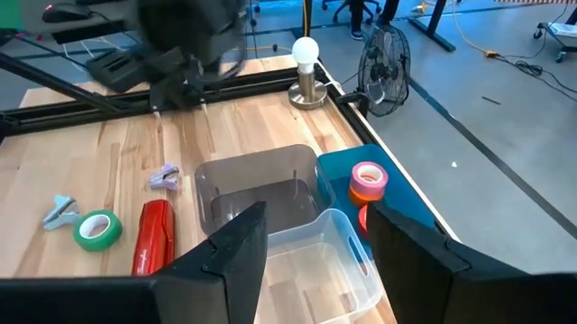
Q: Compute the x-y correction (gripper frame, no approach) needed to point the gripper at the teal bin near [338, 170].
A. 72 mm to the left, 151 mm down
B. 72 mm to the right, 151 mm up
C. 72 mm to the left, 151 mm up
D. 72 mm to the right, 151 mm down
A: D. 72 mm to the right, 151 mm down
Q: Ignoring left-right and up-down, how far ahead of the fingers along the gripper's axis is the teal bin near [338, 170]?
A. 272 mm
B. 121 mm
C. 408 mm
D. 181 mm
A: C. 408 mm
